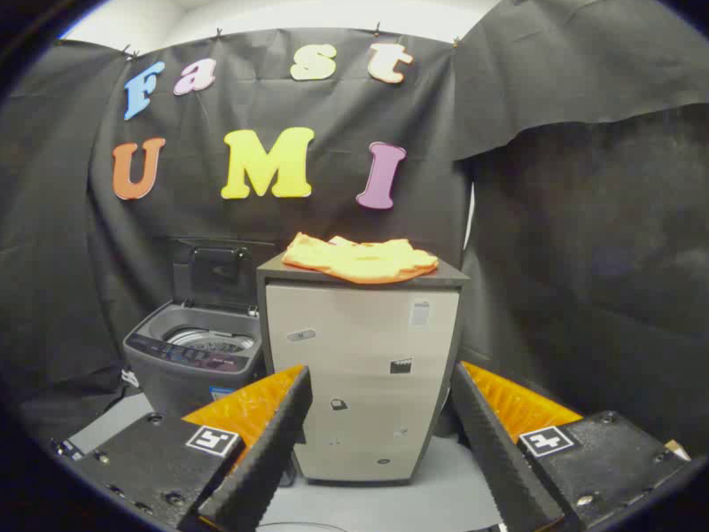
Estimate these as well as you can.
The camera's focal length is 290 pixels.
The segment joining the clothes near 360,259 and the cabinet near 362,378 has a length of 28.5 centimeters.
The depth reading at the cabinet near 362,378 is 55.8 centimeters.
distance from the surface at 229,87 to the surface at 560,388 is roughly 171.0 centimeters
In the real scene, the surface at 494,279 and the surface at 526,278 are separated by 17.5 centimeters, point to point.
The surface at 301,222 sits 108.2 centimeters from the camera.
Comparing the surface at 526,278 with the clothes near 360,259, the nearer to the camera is the clothes near 360,259.
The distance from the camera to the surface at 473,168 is 96.9 centimeters.
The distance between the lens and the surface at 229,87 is 89.9 centimeters.
